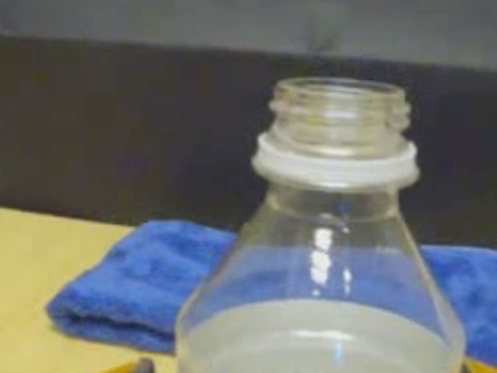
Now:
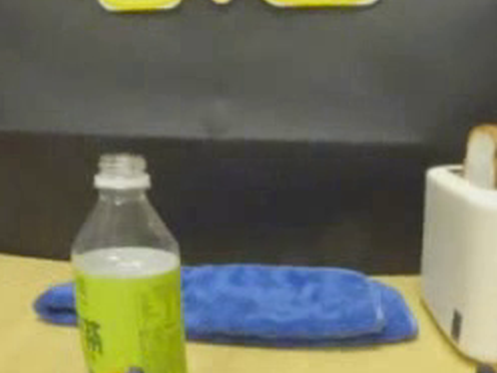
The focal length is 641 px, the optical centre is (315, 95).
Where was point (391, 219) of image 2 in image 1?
out of view
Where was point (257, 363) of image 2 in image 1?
out of view
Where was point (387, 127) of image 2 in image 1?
out of view
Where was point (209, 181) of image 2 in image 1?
hidden
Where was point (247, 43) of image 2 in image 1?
out of view
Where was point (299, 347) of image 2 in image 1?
out of view
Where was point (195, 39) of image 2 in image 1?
out of view
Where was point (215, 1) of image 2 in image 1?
out of view
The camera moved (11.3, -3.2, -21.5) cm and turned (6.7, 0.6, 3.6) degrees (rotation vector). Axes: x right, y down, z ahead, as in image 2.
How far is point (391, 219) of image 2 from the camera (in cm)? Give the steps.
In image 1: out of view, so can't triangulate
Depth by eye ≈ 71.6 cm
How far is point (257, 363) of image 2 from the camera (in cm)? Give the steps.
In image 1: out of view, so can't triangulate
Depth by eye ≈ 48.9 cm
